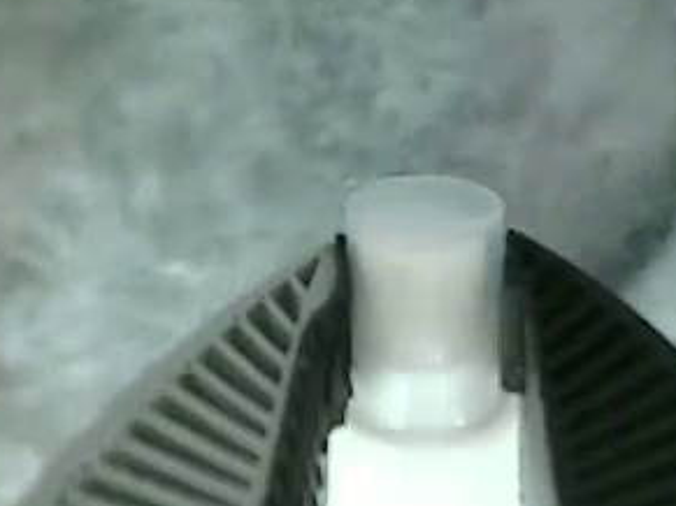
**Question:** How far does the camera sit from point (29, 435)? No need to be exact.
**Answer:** Around 153 millimeters.

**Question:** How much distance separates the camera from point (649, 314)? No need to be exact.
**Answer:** Close to 131 millimeters.

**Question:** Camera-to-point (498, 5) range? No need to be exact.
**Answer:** I'd estimate 111 millimeters.

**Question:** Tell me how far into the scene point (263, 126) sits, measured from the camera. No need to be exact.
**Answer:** 123 millimeters, roughly.

